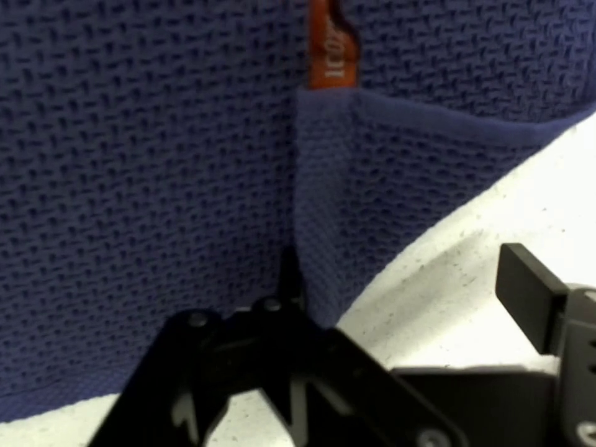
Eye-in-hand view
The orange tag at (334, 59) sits 11.5 centimeters from the camera.
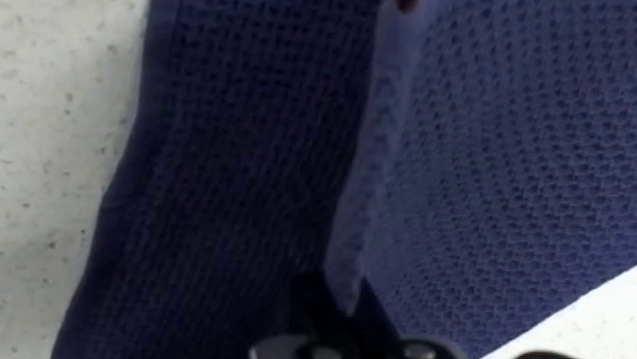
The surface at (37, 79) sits 18.1 centimeters from the camera.
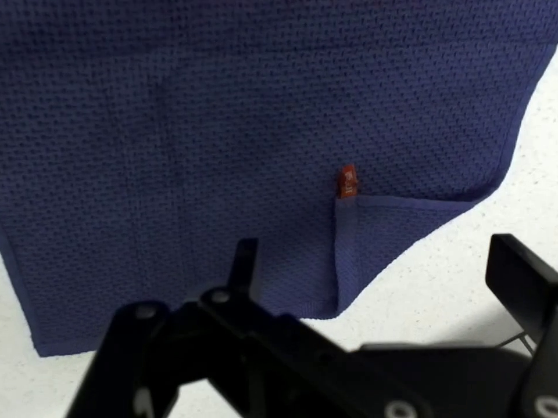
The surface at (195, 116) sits 22.6 centimeters from the camera.
